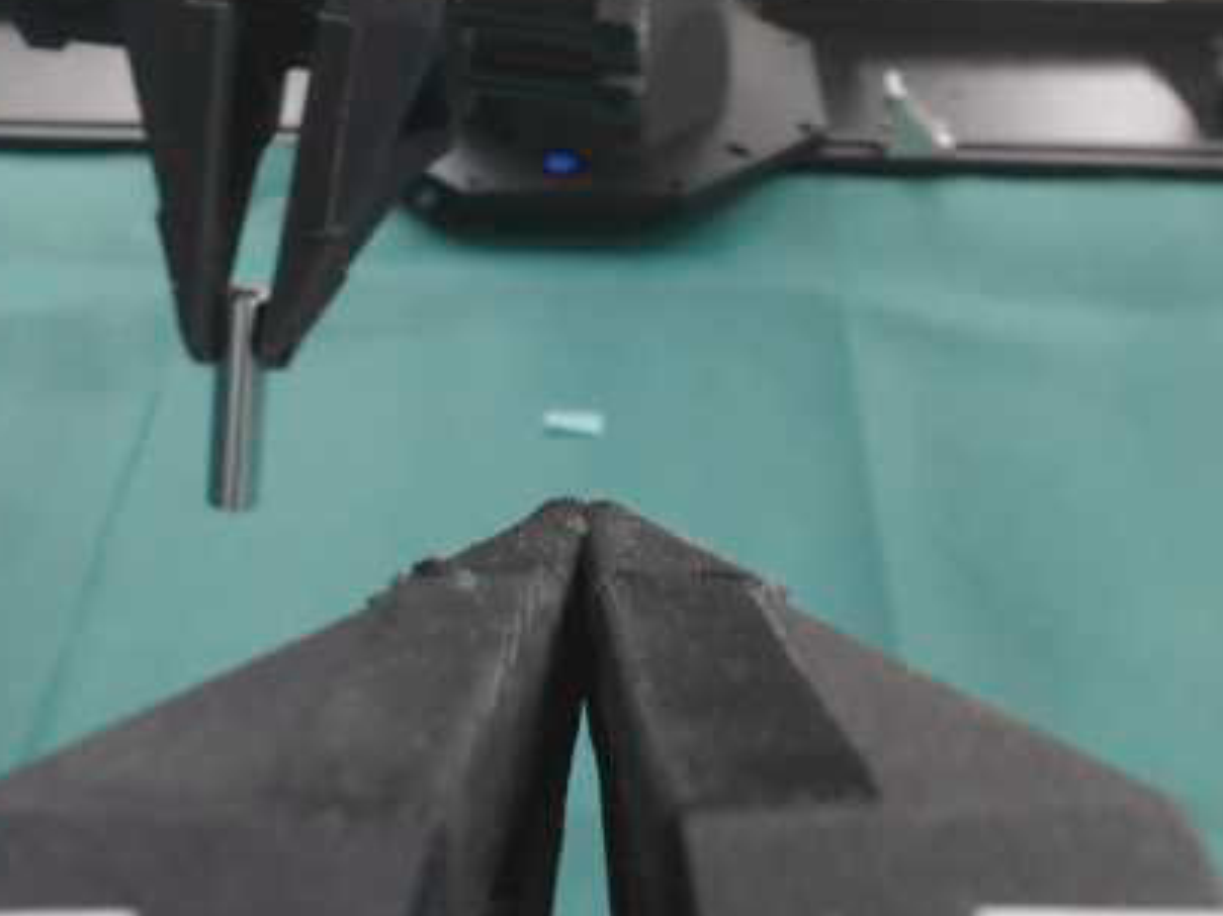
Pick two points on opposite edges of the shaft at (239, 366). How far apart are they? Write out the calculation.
Physical span ≈ 4.1 cm
Edges: (232, 511), (244, 287)
Span in the image = √((244 − 232)² + (511 − 287)²) = 224 px
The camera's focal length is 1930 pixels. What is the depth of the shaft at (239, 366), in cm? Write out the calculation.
Depth = focal length × physical span ÷ span in the image = 1930 × 4.1 ÷ 224 = 35.3 cm
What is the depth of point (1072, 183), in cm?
75.2
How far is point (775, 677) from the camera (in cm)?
8.1
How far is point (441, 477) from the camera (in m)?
0.591
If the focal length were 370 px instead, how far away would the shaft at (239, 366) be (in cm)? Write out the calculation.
Depth = focal length × physical span ÷ span in the image = 370 × 4.1 ÷ 224 = 6.8 cm
